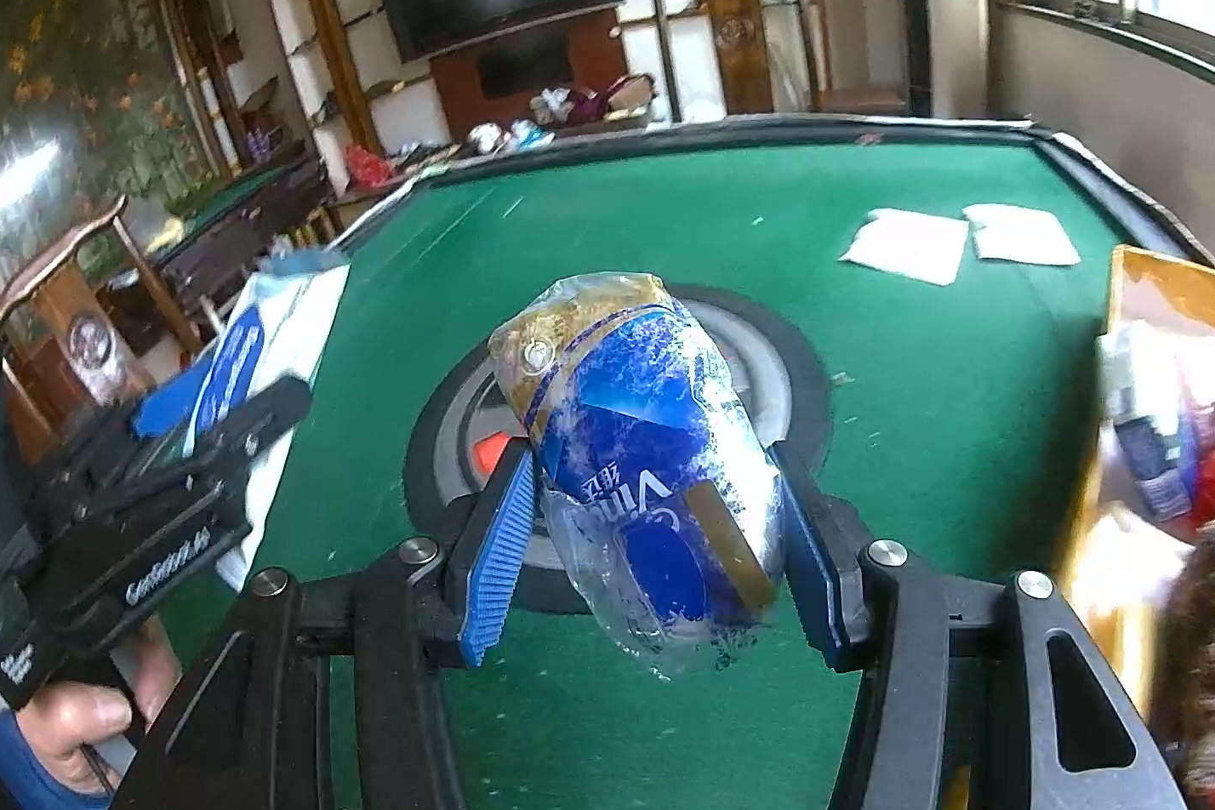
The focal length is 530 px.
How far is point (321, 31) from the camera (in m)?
2.288
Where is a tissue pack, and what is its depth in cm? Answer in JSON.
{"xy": [648, 452], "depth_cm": 10.1}
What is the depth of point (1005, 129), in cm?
48.7
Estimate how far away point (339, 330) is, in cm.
41.5
